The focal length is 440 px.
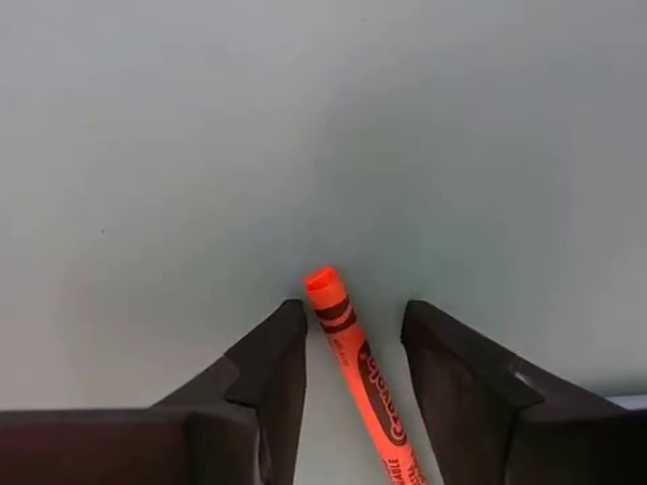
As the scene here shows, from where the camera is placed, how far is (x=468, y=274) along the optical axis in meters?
0.090

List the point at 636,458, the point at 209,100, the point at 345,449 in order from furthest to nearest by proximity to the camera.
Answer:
1. the point at 345,449
2. the point at 209,100
3. the point at 636,458

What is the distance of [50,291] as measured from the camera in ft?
0.309

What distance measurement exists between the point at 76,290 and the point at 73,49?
49mm

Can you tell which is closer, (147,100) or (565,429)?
(565,429)

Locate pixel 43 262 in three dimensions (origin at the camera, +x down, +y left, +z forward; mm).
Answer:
(4, 60, 93)

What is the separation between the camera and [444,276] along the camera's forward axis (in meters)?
0.090

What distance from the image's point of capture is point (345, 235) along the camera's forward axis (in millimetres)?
89

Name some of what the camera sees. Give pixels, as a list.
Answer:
- orange-red crayon [352,377]

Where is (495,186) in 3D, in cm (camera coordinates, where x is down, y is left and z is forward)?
(-1.1, -3.3, 8.5)

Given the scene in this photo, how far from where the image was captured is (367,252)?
3.52 inches

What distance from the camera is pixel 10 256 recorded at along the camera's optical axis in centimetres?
9.3

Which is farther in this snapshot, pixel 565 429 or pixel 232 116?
pixel 232 116

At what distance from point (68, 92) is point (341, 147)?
0.177 feet

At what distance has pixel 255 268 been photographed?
3.59 inches

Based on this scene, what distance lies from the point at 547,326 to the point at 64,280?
0.104 metres

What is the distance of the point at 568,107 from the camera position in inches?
3.13

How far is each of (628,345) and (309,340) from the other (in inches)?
2.66
